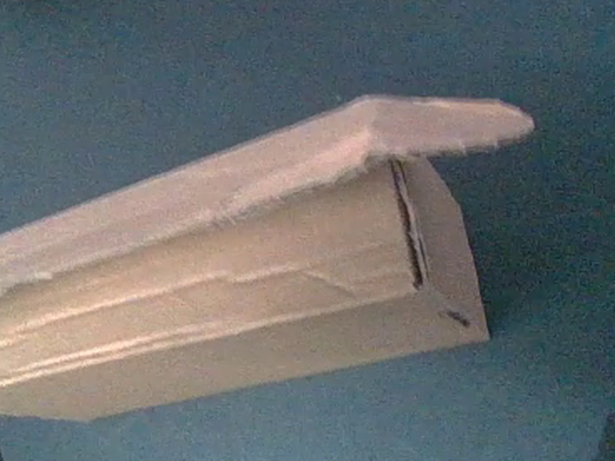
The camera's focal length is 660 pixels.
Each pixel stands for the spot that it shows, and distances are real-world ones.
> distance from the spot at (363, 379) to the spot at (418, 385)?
I get 21 millimeters.
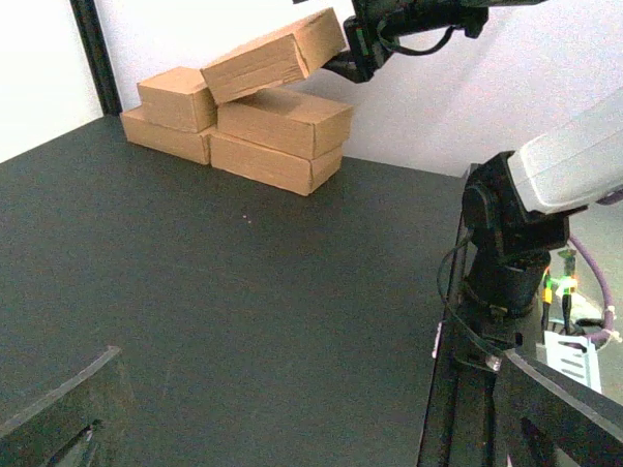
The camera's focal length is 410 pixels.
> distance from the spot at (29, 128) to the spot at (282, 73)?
I get 515 millimeters.
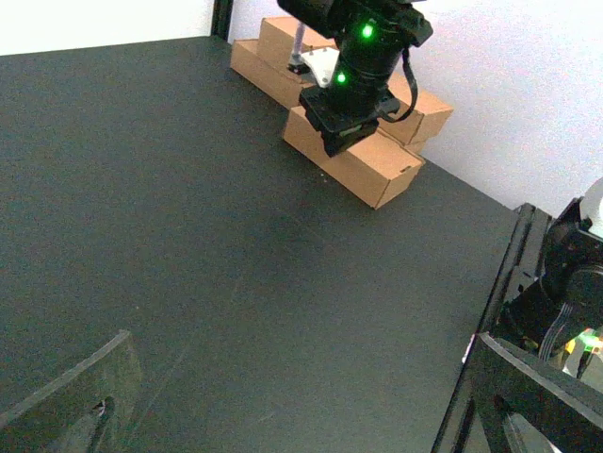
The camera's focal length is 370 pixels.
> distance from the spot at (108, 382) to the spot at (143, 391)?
I get 209 millimeters.
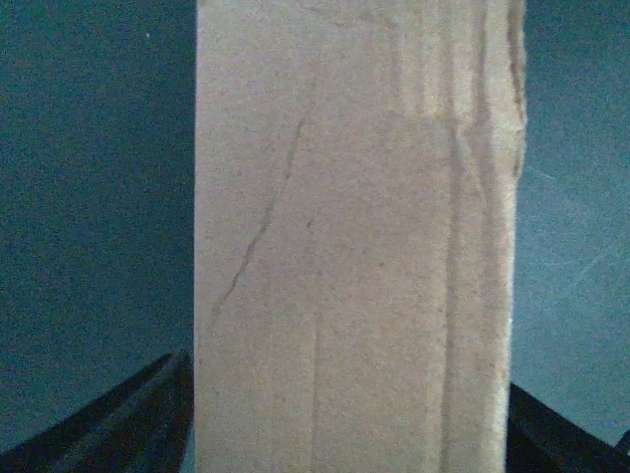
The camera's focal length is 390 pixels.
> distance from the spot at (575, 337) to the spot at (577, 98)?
I get 95 millimeters.
